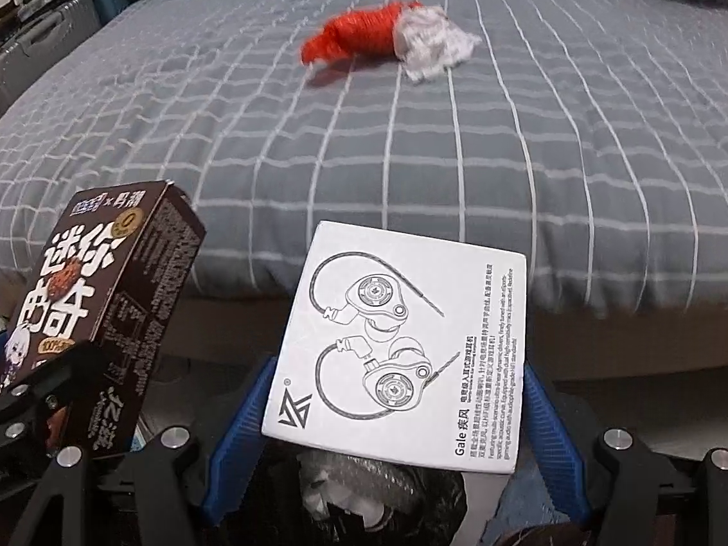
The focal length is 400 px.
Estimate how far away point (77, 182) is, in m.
0.293
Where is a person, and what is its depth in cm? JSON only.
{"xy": [526, 523], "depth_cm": 48.4}
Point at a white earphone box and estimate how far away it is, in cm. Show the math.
Position in the image: (404, 343)
Endpoints: (286, 329), (524, 368)
Apparent span = sqrt((524 - 286)^2 + (368 - 329)^2) = 241 px
True span: about 6.8 cm
Distance = focal length * true span / apparent span = 400 * 6.8 / 241 = 11.3 cm
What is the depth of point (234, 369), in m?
0.721
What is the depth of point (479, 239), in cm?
24.7
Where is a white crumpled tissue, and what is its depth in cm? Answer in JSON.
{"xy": [436, 41], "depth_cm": 34.9}
